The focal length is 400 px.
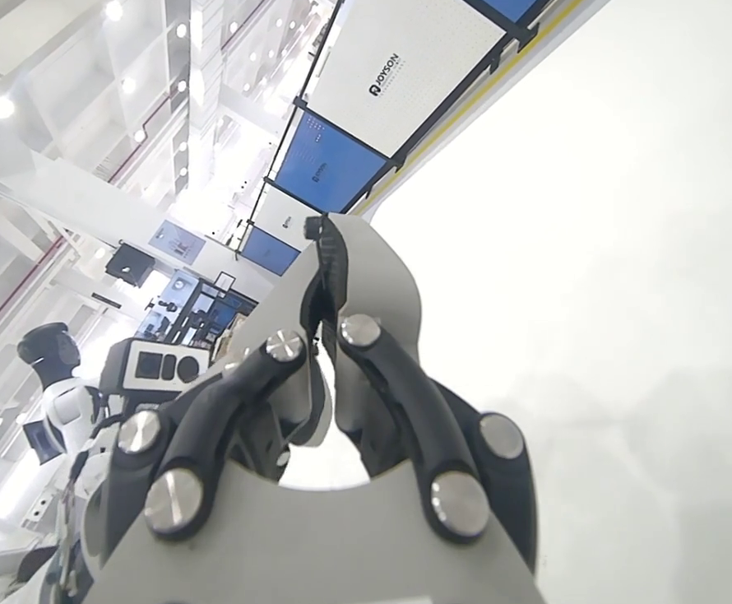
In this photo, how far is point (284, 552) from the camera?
6.8 centimetres

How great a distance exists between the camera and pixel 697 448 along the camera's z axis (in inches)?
6.09

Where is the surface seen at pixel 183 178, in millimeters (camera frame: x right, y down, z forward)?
(-3235, -2261, 6118)

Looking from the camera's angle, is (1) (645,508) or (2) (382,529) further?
(1) (645,508)

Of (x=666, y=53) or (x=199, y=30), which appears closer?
(x=666, y=53)

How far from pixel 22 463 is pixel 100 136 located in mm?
5080

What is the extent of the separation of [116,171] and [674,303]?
283.39 inches

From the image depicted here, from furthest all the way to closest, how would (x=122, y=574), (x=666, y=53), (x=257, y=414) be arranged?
(x=666, y=53) → (x=257, y=414) → (x=122, y=574)

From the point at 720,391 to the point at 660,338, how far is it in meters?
0.031

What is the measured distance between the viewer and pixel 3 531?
511.9 cm

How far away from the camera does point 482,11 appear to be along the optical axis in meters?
1.896

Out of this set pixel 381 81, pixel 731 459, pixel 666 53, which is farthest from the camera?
pixel 381 81

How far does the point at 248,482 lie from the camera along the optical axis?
0.075m

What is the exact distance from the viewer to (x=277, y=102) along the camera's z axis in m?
5.859

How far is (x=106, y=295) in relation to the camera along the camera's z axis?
5.610m

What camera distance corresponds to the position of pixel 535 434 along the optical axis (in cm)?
21.5

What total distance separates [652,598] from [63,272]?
24.384 feet

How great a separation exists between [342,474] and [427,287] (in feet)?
0.643

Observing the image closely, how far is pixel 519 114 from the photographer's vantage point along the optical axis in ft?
1.237

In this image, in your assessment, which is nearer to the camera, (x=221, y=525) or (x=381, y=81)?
(x=221, y=525)

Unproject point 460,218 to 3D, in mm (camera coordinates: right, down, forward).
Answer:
(101, -92, 392)

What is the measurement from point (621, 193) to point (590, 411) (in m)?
0.129

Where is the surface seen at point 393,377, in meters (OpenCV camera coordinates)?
(0.007, 0.016, 0.091)
